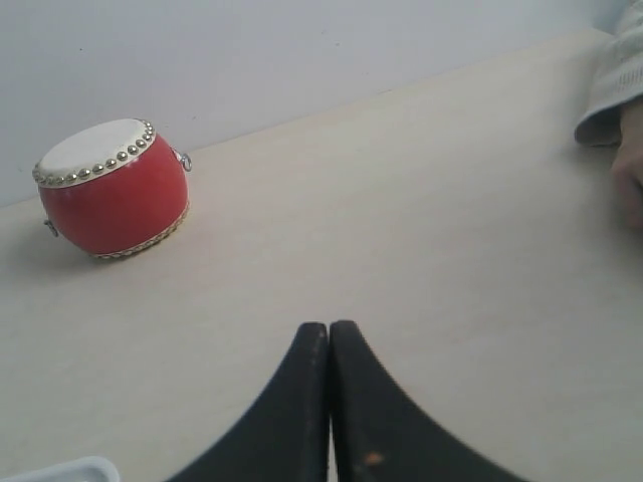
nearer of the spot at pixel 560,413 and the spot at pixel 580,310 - the spot at pixel 560,413
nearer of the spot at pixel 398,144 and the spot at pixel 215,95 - the spot at pixel 398,144
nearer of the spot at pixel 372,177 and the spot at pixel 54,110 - the spot at pixel 372,177
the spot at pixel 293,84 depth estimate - 65.3 cm
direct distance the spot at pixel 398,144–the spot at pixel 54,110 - 43.0 cm
